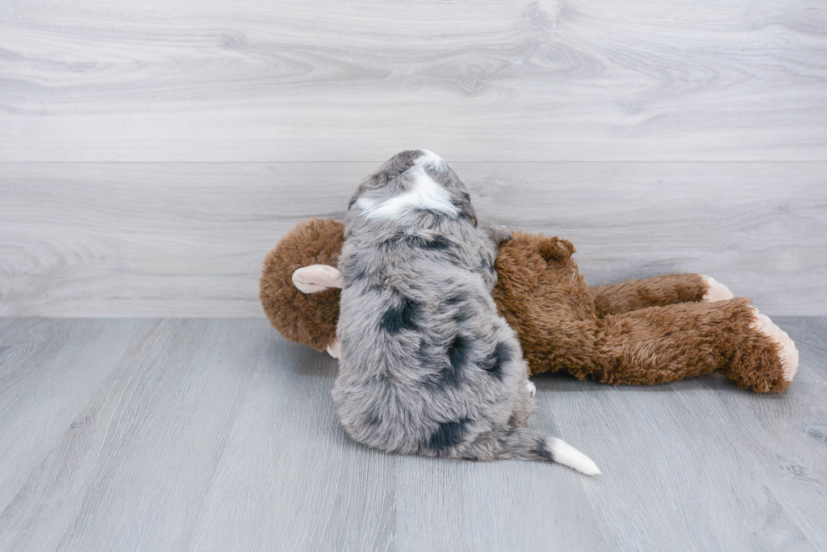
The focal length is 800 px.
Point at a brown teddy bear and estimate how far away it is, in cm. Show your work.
Pixel: (559, 315)
Endpoints: (264, 273), (796, 349)
Apparent size = √((796 − 264)² + (349 − 273)²) = 537 px
Real size ≈ 50.0 cm
Depth = focal length × real size / apparent size = 800 × 50.0 / 537 = 74.5 cm
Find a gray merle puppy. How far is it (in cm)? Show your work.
Pixel: (431, 324)
Endpoints: (386, 163), (472, 458)
Apparent size = √((472 − 386)² + (458 − 163)²) = 307 px
Real size ≈ 25.2 cm
Depth = focal length × real size / apparent size = 800 × 25.2 / 307 = 65.7 cm
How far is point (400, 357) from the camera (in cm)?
63.7
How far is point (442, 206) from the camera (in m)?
0.695
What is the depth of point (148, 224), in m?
0.854
